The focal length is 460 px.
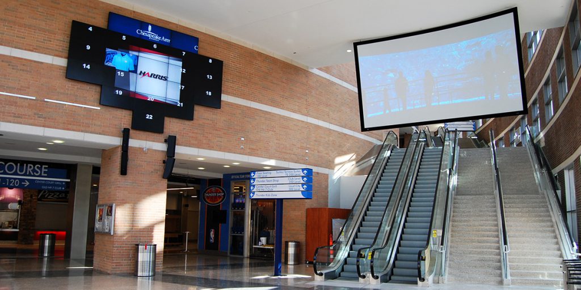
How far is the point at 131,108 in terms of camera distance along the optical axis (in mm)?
11383

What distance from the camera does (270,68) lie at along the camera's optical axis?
15117 mm

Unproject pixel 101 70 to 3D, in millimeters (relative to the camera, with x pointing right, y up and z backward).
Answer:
(-4505, 1776, -10961)

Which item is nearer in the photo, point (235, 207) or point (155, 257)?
point (155, 257)

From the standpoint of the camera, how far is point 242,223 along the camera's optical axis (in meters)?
17.9

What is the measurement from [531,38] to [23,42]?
728 inches

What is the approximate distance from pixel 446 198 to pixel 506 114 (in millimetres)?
2960

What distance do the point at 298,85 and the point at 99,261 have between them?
8415 mm

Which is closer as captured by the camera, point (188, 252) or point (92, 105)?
point (92, 105)

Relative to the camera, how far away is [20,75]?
9797mm

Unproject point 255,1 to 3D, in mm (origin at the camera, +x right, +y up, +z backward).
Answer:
(-901, 3639, -11695)

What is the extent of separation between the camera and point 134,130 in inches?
451

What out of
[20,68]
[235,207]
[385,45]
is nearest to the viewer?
[20,68]

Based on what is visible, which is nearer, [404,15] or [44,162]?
[404,15]

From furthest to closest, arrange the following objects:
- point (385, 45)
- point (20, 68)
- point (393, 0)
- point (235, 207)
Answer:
point (235, 207) → point (385, 45) → point (393, 0) → point (20, 68)

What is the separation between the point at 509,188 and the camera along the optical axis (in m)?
13.6

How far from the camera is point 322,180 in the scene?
16.5 m

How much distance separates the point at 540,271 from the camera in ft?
31.7

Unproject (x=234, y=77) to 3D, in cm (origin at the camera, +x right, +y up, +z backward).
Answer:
(-168, 204, -1383)

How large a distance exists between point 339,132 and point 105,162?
9.08 m

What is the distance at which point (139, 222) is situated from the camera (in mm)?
11305

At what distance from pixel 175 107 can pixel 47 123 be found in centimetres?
317

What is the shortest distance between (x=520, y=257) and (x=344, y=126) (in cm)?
921
